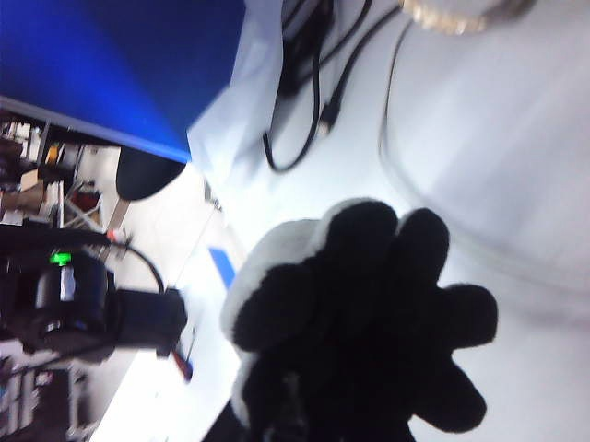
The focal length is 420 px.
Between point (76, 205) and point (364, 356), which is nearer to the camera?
point (364, 356)

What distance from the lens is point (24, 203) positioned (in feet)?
10.488

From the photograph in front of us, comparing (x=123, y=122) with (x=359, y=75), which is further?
(x=123, y=122)

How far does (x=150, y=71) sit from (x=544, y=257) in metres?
0.368

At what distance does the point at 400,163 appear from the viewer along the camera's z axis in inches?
9.63

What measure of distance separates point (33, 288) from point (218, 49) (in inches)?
10.61

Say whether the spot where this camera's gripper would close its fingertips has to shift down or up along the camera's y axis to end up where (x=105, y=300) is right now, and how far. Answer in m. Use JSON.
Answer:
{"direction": "down", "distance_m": 0.033}

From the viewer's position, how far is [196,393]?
0.375 meters

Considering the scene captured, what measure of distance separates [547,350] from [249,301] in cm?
13.9

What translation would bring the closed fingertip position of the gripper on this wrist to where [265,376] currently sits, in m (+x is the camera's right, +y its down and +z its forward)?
(0.002, -0.004, -0.006)

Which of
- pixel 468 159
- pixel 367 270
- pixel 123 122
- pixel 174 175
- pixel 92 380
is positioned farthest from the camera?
pixel 92 380

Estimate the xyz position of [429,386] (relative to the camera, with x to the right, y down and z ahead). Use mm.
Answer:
(34, 44, 112)

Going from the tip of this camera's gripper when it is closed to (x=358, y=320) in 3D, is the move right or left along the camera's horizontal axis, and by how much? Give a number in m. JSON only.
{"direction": "right", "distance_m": 0.023}

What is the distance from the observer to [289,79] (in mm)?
343

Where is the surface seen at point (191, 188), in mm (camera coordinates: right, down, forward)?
(-577, -166, 2219)

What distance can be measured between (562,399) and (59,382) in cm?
323.6

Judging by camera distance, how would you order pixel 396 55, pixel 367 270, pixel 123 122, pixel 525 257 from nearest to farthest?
pixel 367 270
pixel 525 257
pixel 396 55
pixel 123 122

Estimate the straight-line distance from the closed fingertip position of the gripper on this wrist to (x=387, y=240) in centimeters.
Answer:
4.3

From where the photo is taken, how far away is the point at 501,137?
20.0cm

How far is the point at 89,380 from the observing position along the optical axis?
2806 millimetres

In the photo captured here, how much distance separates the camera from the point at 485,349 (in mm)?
185

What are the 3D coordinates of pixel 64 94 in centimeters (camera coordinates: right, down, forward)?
(-21.6, -11.5, 38.8)

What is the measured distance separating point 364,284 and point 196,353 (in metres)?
0.330

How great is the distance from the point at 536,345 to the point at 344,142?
0.169m

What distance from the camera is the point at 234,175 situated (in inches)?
15.76

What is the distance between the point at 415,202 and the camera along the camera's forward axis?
0.231 m
